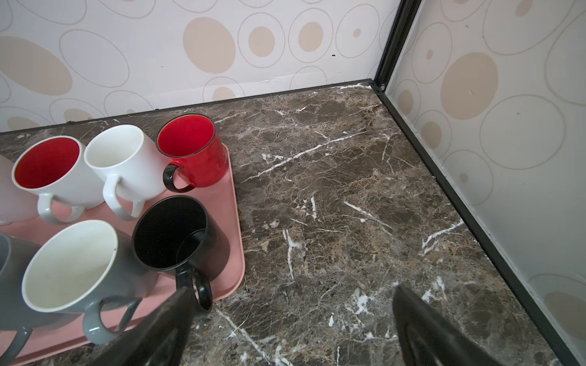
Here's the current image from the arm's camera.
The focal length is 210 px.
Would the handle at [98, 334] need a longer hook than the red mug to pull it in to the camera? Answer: no
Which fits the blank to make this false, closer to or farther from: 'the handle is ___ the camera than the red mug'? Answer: farther from
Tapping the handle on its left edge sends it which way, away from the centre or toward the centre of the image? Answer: toward the centre
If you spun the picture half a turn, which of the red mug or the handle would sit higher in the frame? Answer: the handle
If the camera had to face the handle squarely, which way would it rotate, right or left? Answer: left
